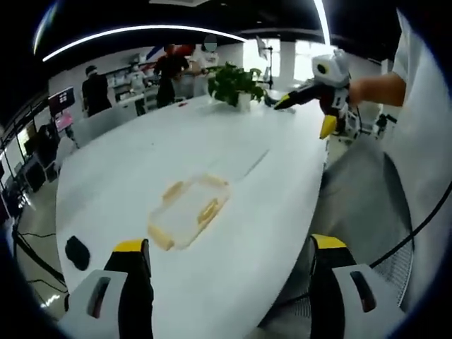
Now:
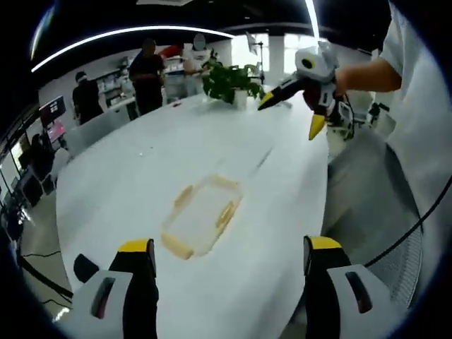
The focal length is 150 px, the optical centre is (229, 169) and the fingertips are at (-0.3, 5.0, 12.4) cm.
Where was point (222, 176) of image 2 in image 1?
[212, 175]
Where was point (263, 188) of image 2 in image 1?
[252, 189]
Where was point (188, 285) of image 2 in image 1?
[166, 275]
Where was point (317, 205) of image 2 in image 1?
[306, 210]
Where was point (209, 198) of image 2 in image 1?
[197, 195]
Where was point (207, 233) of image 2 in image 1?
[190, 228]
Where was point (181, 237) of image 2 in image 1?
[166, 230]
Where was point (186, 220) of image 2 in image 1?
[172, 214]
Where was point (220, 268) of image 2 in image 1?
[198, 262]
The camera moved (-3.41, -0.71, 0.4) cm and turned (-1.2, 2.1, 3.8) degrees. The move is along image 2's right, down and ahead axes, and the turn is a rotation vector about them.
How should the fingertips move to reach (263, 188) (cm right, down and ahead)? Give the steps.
Same point in image 1: (252, 189)
Lens distortion: too large to triangulate
Depth by eye ≈ 33.8 cm
Right of the camera ≈ 7.9 cm
Down from the camera ≈ 4.2 cm
Offset = (right, down, depth) − fingertips = (7.9, 4.2, 33.8) − (-0.3, 5.0, 12.4) = (8.2, -0.8, 21.4) cm
Would closing now pinch that exact spot? no
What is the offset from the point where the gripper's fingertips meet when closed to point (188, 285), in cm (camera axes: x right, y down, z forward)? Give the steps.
Same point in image 1: (166, 275)
Lens distortion: too large to triangulate
Depth by eye ≈ 17.6 cm
Right of the camera ≈ -6.5 cm
Down from the camera ≈ 18.2 cm
Offset = (right, down, depth) − fingertips = (-6.5, 18.2, 17.6) − (-0.3, 5.0, 12.4) = (-6.2, 13.2, 5.2) cm
Would closing now pinch that exact spot? no
